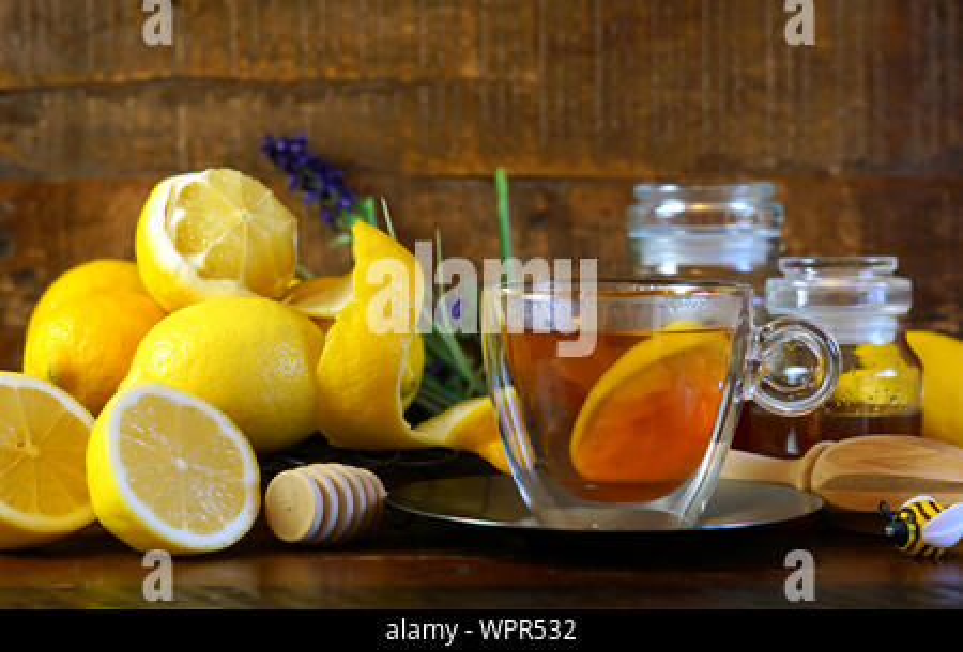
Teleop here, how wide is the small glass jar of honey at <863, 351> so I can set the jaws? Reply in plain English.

The small glass jar of honey at <863, 351> has a width of 66 millimeters.

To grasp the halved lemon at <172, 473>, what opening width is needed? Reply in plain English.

The breadth of the halved lemon at <172, 473> is about 59 millimeters.

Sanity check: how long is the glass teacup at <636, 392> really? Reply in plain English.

Tip to tip, the glass teacup at <636, 392> measures about 108 millimeters.

